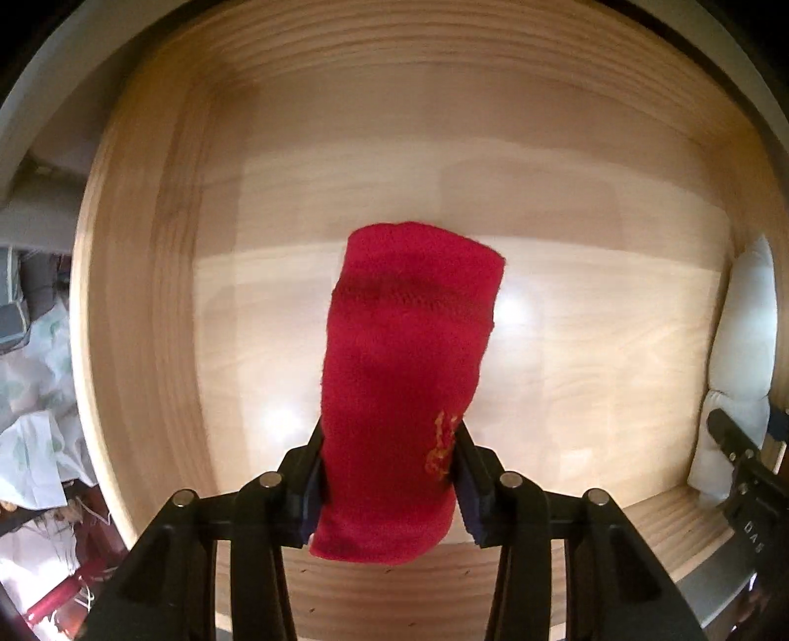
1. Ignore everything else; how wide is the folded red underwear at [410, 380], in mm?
48 mm.
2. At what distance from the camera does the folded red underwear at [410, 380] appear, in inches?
3.6 in.
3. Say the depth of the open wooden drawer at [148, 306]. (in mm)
102 mm.
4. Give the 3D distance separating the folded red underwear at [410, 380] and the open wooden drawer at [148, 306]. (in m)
0.115 m.
